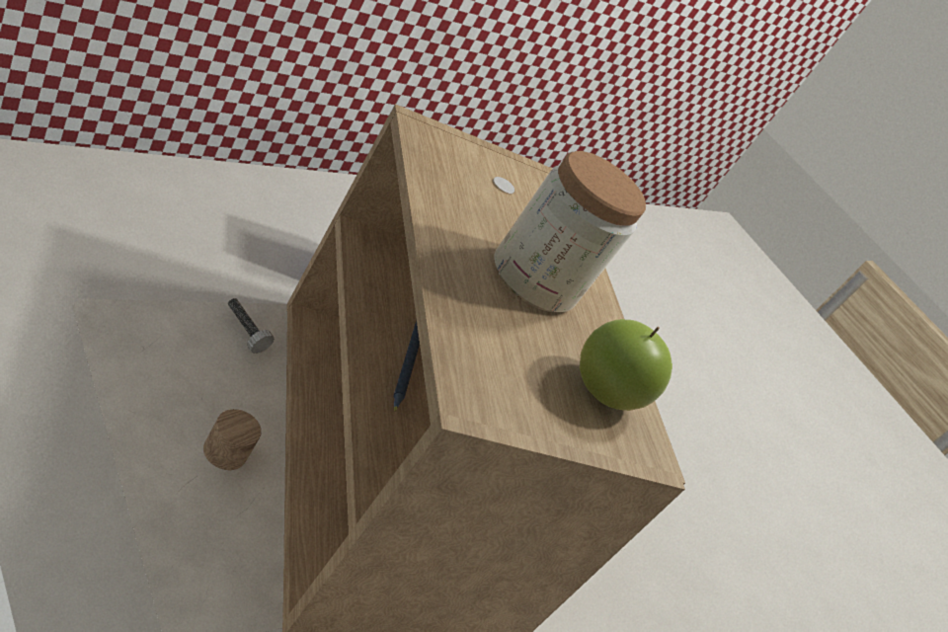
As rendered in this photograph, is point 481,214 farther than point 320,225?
No

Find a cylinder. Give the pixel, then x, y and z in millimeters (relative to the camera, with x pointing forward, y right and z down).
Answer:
(232,439), at (842, -223, 114)

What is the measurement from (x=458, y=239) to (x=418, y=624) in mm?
335

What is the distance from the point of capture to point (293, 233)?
1175 millimetres

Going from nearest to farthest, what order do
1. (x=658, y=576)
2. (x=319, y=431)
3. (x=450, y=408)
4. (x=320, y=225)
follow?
(x=450, y=408) → (x=319, y=431) → (x=658, y=576) → (x=320, y=225)

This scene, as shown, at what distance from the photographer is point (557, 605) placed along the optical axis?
0.80 meters

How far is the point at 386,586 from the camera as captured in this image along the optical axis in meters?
0.74

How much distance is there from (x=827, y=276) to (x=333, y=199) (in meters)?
3.63

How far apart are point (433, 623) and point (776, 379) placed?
969 mm

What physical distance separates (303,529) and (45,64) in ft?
2.09

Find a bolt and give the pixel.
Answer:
[256,335]

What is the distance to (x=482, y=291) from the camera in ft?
2.47

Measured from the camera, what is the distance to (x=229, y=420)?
0.86 meters

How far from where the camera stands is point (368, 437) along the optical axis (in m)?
0.77

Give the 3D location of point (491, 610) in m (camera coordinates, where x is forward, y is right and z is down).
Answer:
(0.789, 0.015, 0.255)

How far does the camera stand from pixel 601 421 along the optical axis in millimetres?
710

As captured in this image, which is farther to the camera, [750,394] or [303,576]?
[750,394]

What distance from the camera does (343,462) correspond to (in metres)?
0.93

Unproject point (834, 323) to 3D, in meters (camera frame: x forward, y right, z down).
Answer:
(2.123, 0.839, 0.017)
